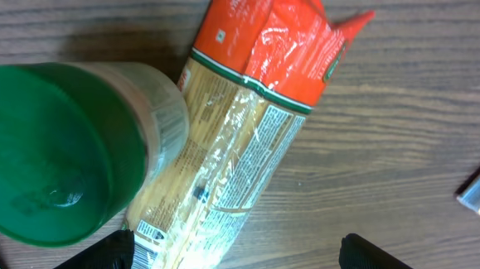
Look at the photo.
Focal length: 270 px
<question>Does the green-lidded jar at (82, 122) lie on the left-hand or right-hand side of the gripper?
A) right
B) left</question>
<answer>B</answer>
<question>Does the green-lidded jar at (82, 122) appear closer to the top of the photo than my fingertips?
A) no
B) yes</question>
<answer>B</answer>
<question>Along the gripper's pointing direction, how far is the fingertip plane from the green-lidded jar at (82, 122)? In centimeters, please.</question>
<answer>0.7 cm</answer>
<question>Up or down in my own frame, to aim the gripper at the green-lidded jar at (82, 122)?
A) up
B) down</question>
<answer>A</answer>
